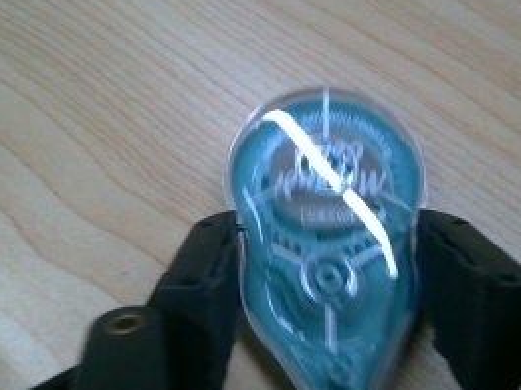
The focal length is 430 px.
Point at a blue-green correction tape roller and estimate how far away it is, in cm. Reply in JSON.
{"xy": [323, 165], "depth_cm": 9.3}
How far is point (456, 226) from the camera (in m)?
0.09
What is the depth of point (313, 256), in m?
0.09
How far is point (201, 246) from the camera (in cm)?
8.1
